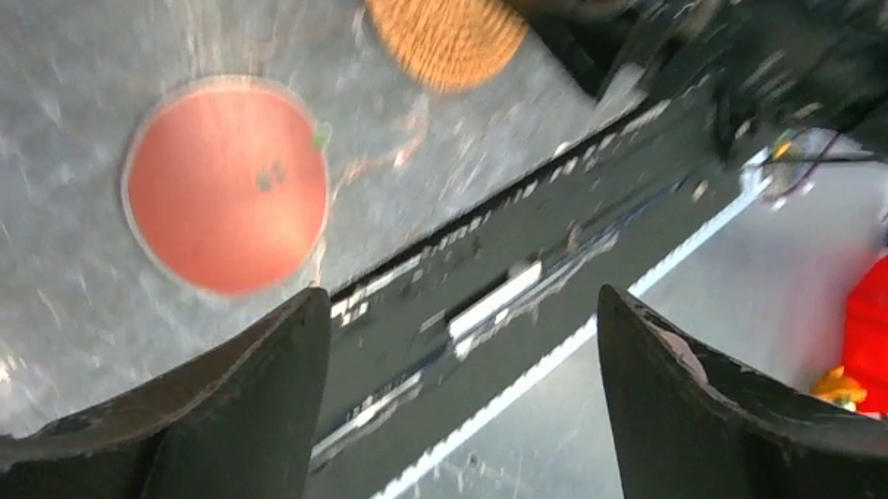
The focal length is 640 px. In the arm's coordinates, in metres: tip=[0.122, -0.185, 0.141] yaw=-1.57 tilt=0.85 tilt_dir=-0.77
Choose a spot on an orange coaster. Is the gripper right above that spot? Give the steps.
Orange coaster: pixel (223, 178)
Going straight down, the gripper lands at: (249, 181)
Error right in the picture ~ -0.010 m
Error up in the picture ~ 0.003 m
Picture right, in the arm's axes = (cos(yaw), sin(yaw)) = (cos(-1.57), sin(-1.57)) = (0.001, -1.000)
Picture up, in the arm's axes = (-sin(yaw), cos(yaw)) = (1.000, 0.001)
Move = error right * picture right + error up * picture up = -0.010 * (0.001, -1.000) + 0.003 * (1.000, 0.001) = (0.003, 0.010) m
Target = tip + move = (0.122, -0.185) + (0.003, 0.010) = (0.125, -0.175) m
Length of the move = sqrt(0.003**2 + 0.010**2) = 0.010 m
Lined up (within 0.02 m)? 0.010 < 0.02, so yes
